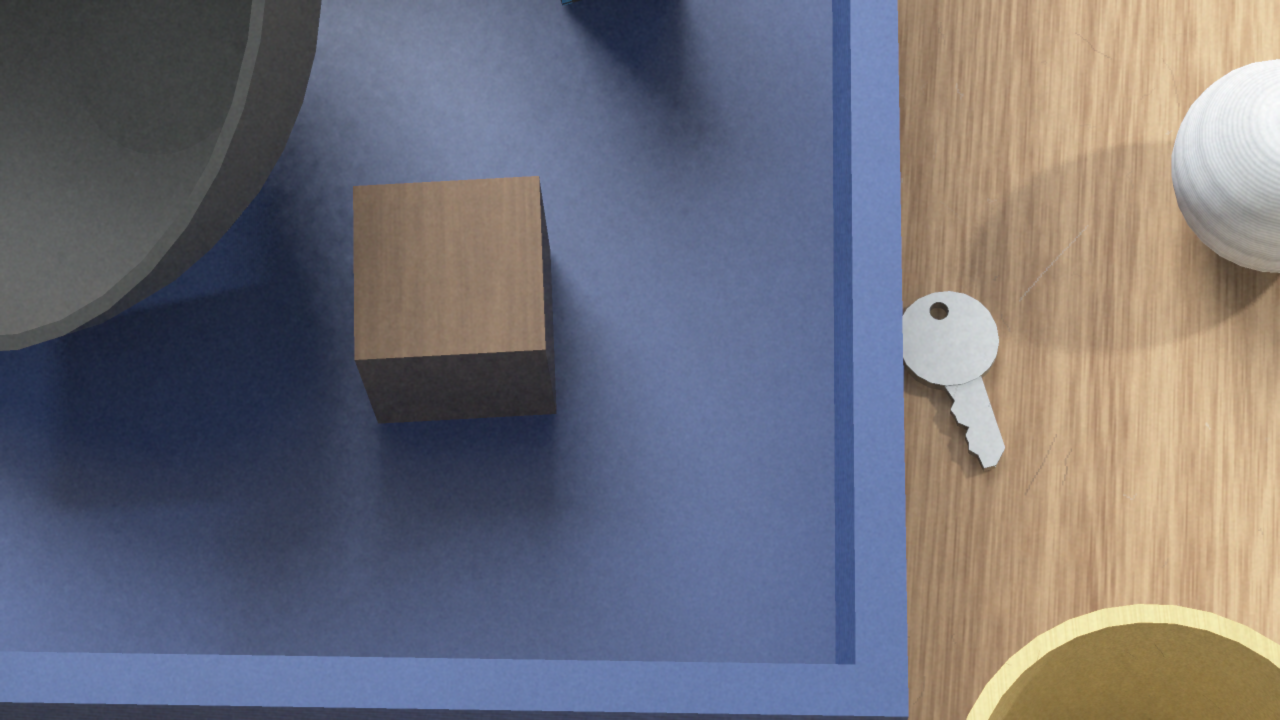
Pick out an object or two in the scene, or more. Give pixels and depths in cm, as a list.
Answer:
- key (957,364): 51.5 cm

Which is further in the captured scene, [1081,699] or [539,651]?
[539,651]

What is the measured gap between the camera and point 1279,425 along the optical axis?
512 millimetres

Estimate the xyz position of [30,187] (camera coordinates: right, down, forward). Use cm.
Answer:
(-12.8, -3.6, 53.2)

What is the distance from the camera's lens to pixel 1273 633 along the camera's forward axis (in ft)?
1.629

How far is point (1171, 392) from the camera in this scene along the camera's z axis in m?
0.515

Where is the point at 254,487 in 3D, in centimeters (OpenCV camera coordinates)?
(-7.8, 2.6, 51.0)

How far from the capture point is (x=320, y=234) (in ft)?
1.736

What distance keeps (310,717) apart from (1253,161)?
21.0 cm

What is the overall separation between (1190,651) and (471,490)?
0.521 feet

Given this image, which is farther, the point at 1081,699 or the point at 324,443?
the point at 324,443

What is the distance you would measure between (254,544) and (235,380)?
3.6 centimetres

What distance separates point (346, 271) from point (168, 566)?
0.072 meters

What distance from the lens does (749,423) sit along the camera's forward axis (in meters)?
0.512

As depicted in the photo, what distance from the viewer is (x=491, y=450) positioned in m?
0.511

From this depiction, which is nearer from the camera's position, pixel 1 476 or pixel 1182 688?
pixel 1182 688

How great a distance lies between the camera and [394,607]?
500 mm

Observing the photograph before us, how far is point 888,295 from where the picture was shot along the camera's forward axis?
17.45 inches
